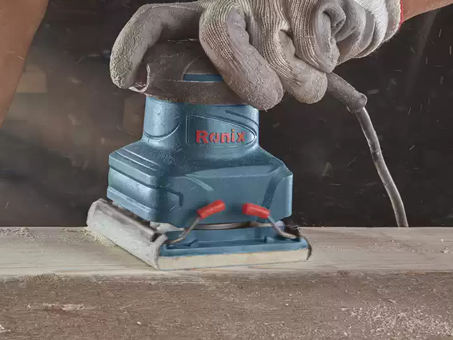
Quick question, how long is the ronix logo? Answer in a sentence. I make the ronix logo about 1.3 inches.
Give me the depth of the work glove at (273, 29). Answer in a sentence. The camera is 26.3 inches from the work glove at (273, 29).
How wide should I open the fingers to get around the black cable at (371, 137)? Tell me briefly. 0.3 inches
Give the depth of the ronix logo relative to the camera. Answer in a sentence. It's about 25.8 inches away.
